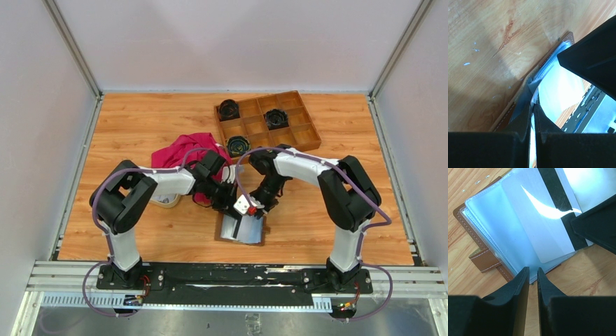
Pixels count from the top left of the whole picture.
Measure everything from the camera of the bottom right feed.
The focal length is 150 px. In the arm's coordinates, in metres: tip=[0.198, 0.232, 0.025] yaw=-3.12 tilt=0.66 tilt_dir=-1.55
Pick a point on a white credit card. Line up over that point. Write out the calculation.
White credit card: pixel (545, 227)
Going straight down, the gripper lands at: (532, 269)
Error right in the picture ≈ 0.012 m
Error up in the picture ≈ 0.042 m
Picture right, in the arm's axes = (cos(yaw), sin(yaw)) = (cos(-3.12), sin(-3.12)) = (-1.000, -0.022)
Picture up, in the arm's axes = (-sin(yaw), cos(yaw)) = (0.022, -1.000)
Move = error right × picture right + error up × picture up = 0.012 × (-1.000, -0.022) + 0.042 × (0.022, -1.000) = (-0.011, -0.042) m
Target = tip + move = (0.198, 0.232) + (-0.011, -0.042) = (0.187, 0.190) m
Length of the move = √((-0.011)² + (-0.042)²) = 0.043 m
Lined up before moving (within 0.02 m)? 0.043 ≥ 0.02, so no
